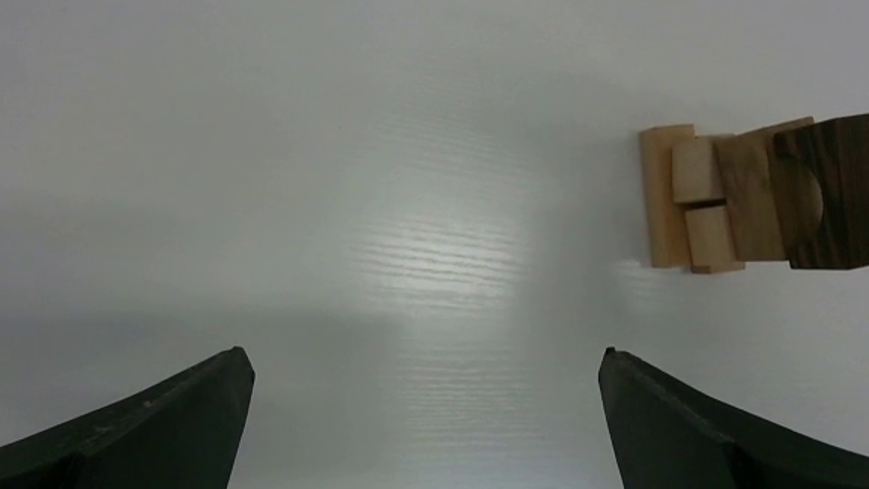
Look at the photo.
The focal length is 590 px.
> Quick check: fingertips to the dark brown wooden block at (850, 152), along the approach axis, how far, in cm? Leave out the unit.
10.4
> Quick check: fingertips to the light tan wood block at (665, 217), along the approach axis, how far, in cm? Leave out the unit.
14.6
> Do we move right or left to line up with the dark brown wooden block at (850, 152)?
right
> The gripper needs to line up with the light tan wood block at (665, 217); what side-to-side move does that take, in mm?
right 122
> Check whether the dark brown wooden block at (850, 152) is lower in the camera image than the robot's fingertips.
no
